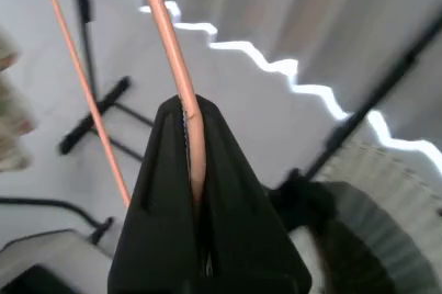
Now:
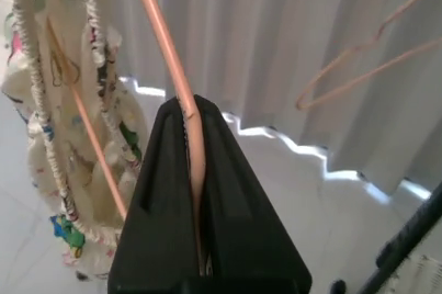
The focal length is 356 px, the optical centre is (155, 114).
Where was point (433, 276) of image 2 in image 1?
[371, 159]
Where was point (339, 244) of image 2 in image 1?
[301, 139]
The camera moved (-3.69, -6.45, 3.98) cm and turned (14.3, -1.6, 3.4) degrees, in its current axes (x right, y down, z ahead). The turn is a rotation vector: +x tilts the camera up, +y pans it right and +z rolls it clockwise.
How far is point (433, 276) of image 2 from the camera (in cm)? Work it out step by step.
Match in image 1: (371, 159)
Lens distortion: too large to triangulate
Estimated depth ≈ 72.5 cm
